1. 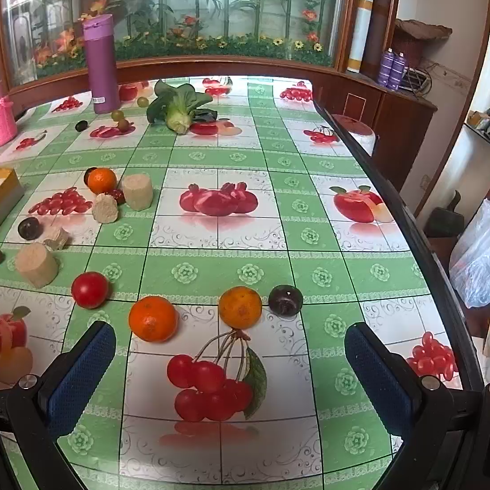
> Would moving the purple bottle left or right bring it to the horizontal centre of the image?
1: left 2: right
2
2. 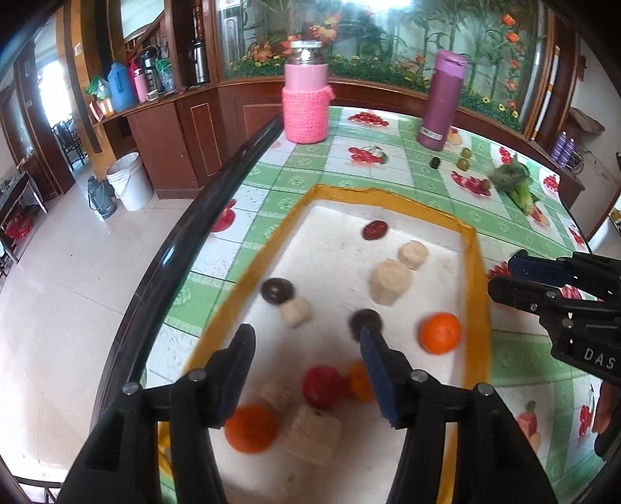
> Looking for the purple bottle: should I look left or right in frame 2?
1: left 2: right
2
